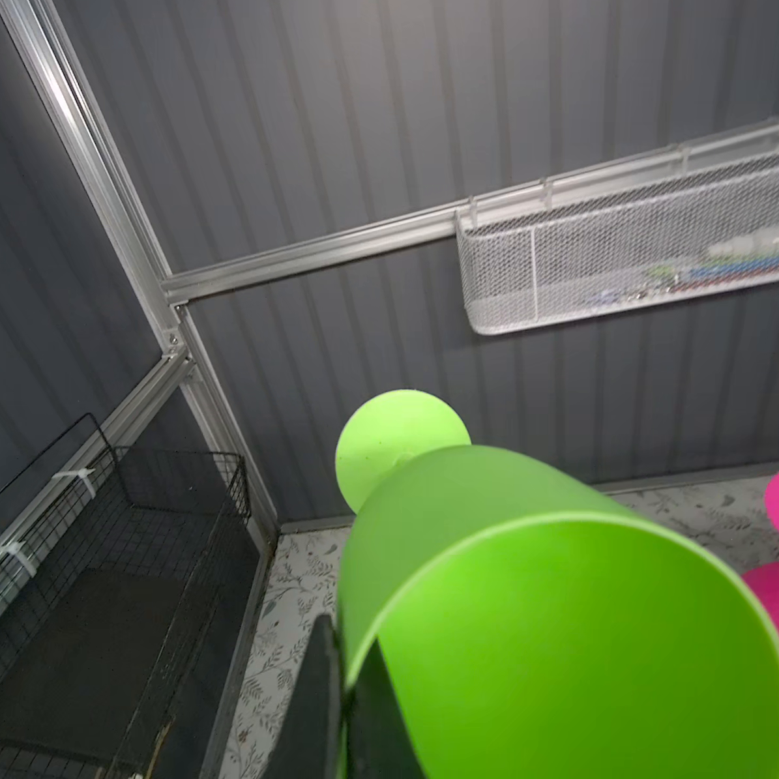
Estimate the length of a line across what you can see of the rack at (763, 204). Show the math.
Real size ≈ 16.1 cm
Edges: (680, 146), (710, 293)
Apparent size = sqrt((710 - 680)^2 + (293 - 146)^2) = 150 px
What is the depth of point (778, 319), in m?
0.59
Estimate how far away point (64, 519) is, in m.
0.42
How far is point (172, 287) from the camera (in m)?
0.64
